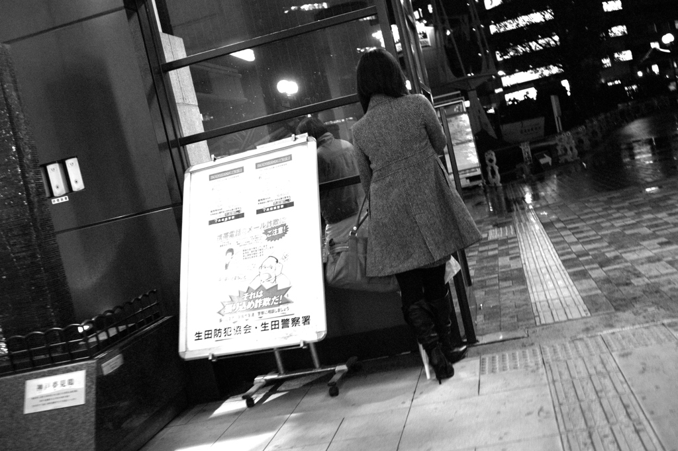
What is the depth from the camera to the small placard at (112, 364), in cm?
361.4
